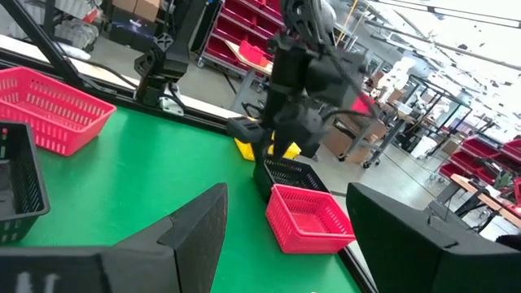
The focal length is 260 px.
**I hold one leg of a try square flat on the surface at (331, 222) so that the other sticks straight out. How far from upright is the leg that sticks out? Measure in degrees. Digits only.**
82

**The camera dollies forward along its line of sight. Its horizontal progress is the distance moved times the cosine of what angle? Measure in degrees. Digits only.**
24

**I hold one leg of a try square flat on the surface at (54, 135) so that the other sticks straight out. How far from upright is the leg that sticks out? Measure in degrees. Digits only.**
81

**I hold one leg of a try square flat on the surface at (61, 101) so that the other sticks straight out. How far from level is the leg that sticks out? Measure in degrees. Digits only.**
14

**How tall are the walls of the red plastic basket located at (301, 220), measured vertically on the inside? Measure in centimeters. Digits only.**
5.2

